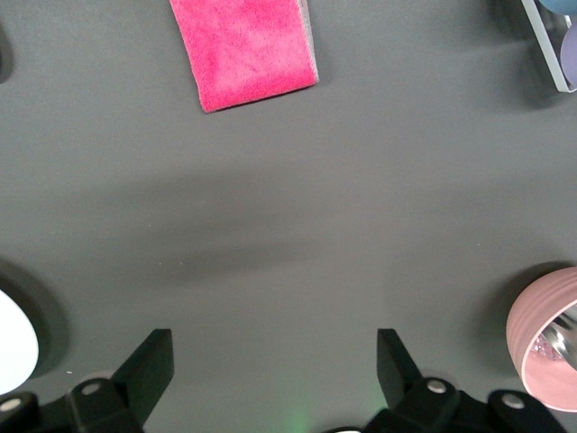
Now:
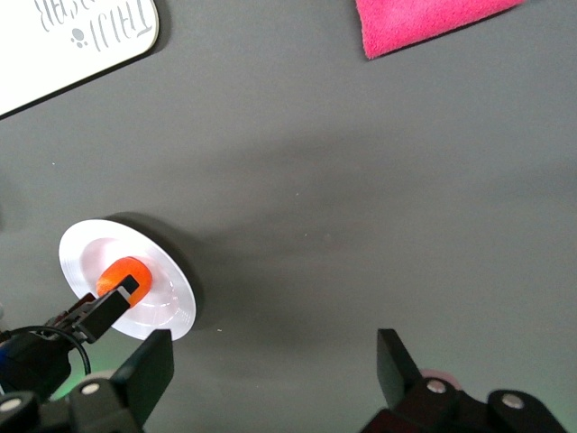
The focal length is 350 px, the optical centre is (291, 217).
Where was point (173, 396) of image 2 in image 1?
out of view
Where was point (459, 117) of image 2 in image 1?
[281, 163]
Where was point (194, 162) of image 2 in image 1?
[40, 195]
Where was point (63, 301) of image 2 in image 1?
out of view
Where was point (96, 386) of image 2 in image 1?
on the gripper
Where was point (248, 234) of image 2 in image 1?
[100, 266]
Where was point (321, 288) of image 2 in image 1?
[177, 314]
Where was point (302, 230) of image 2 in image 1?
[155, 260]
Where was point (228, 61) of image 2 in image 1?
[77, 102]
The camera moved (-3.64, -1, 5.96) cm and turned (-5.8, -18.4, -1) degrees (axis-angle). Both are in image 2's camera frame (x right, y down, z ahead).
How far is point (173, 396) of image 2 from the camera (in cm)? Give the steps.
Match in image 1: out of view, so can't triangulate
Estimated depth ~ 68.1 cm
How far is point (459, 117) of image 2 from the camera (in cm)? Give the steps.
Match in image 1: (281, 163)
Lens distortion: small
With the camera's turn undone = (281, 163) rotated by (5.8, 18.4, 1) degrees = (399, 123)
Parallax in x = 399 - 459 = -60 px
Pixels from centre = 399 - 291 = 108 px
Depth = (focal length * move right - pixels from centre * move ahead) / parallax = (350 * (-3.64) - 108 * 5.96) / (-60) = (-1274 - 643.68) / (-60) = -1917.68 / (-60) = 32.0 cm
